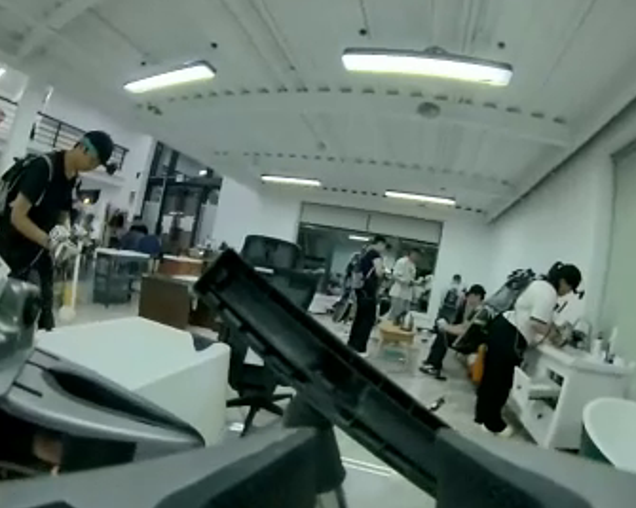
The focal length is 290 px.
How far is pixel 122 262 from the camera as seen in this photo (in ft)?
13.443

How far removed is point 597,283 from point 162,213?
623.0 centimetres

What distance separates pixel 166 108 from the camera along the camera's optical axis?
373.2cm

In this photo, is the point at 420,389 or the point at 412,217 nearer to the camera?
the point at 420,389

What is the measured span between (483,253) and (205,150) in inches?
194.00

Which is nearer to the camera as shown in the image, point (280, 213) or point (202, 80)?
point (202, 80)

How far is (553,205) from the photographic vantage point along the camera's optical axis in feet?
8.614

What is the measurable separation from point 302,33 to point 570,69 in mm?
2132

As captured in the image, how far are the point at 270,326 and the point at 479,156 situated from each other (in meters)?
4.125

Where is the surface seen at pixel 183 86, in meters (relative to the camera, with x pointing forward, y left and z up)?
(3.241, 1.685, 2.041)

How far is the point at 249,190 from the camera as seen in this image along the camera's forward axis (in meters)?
4.935

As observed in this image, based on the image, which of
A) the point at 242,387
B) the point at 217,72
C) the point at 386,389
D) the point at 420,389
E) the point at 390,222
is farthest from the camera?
the point at 390,222

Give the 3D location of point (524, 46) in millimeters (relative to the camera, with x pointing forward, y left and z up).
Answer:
(1526, -1405, 1580)

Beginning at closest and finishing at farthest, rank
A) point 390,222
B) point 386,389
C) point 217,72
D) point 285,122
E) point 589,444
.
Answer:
point 386,389
point 589,444
point 217,72
point 285,122
point 390,222

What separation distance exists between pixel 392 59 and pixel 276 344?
217.5cm

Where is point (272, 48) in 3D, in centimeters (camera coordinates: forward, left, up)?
(237.1, 46.6, 185.2)

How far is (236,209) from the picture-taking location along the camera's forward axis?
16.220 feet

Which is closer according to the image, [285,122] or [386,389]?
[386,389]

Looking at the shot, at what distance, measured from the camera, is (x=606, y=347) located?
126.4 centimetres

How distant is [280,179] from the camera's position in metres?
4.830

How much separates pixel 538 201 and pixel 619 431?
3245mm

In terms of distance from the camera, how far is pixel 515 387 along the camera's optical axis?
149.1cm

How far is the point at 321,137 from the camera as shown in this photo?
4.071 metres
